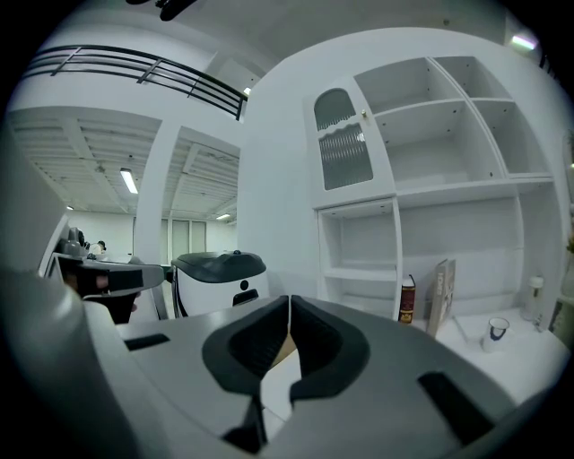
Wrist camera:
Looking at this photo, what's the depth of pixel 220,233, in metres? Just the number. 6.116
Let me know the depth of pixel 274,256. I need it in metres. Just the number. 1.060
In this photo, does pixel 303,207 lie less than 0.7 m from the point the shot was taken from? No
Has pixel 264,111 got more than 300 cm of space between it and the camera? No
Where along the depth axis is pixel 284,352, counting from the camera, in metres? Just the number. 0.451
